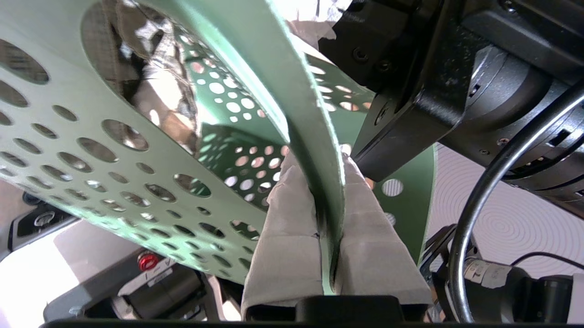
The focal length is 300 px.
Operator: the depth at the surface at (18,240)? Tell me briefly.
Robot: About 13.8 inches.
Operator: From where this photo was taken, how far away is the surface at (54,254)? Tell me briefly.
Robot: I'd estimate 14.9 inches.
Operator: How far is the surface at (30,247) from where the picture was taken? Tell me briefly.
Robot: Roughly 14.1 inches from the viewpoint.
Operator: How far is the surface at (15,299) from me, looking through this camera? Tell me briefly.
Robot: Its depth is about 14.2 inches.
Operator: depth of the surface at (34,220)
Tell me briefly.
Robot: I'd estimate 14.4 inches.
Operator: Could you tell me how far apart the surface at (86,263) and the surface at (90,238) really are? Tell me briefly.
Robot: Around 1.5 inches, point to point.
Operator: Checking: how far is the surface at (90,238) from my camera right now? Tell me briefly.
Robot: It's roughly 15.9 inches from the lens.
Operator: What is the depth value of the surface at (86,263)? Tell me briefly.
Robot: 16.1 inches from the camera.
